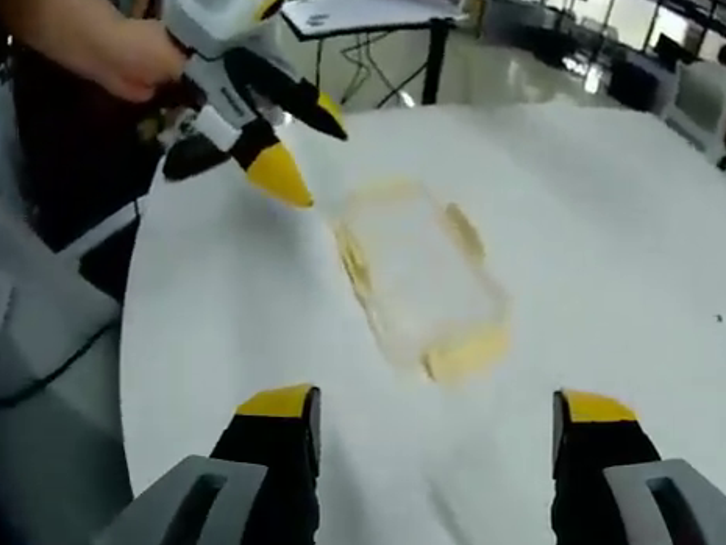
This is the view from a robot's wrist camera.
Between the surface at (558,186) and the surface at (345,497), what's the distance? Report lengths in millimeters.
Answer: About 393 millimeters
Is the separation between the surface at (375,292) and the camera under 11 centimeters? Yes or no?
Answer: No
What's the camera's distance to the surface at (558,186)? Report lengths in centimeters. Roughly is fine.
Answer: About 35 centimeters
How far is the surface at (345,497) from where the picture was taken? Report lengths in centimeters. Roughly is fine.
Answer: About 17 centimeters
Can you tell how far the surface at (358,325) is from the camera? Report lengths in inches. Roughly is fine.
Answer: About 9 inches
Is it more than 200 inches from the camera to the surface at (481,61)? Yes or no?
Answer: No
